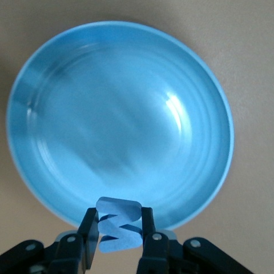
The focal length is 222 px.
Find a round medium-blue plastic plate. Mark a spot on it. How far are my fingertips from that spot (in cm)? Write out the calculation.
Where the fingertips would meet: pixel (119, 218), depth: about 16.4 cm
Round medium-blue plastic plate: pixel (120, 122), depth: about 20.3 cm
Forward = object depth - fingertip depth = 20.3 - 16.4 = 3.9 cm
Right of the fingertips: about -0.2 cm
Down from the fingertips: about -7.3 cm
Distance = sqrt(forward^2 + right^2 + down^2) = sqrt(3.9^2 + (-0.2)^2 + (-7.3)^2) = 8.3 cm
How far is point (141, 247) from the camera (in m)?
0.258
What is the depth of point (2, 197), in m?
0.258
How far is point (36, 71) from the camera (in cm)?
18.3
